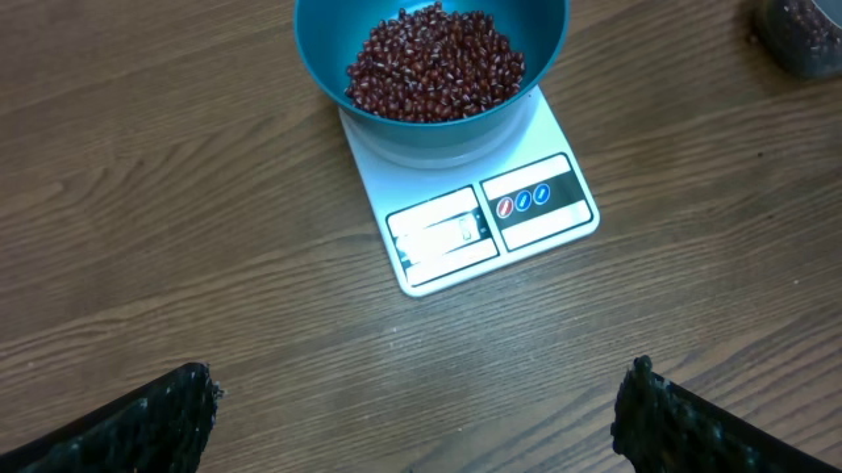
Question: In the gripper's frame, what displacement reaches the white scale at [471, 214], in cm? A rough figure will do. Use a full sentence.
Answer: Measured from the fingertips in the gripper's frame, the white scale at [471, 214] lies 4 centimetres right, 5 centimetres down and 21 centimetres forward.

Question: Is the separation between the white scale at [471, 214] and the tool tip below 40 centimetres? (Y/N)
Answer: Y.

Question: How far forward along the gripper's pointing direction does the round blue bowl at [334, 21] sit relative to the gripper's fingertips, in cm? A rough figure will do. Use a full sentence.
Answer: The forward offset of the round blue bowl at [334, 21] from the gripper's fingertips along the tool axis is 26 centimetres.

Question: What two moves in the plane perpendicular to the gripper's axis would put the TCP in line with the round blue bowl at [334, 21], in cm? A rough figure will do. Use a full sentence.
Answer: The alignment correction needed for the round blue bowl at [334, 21] in the gripper frame is 6 centimetres left and 8 centimetres up.

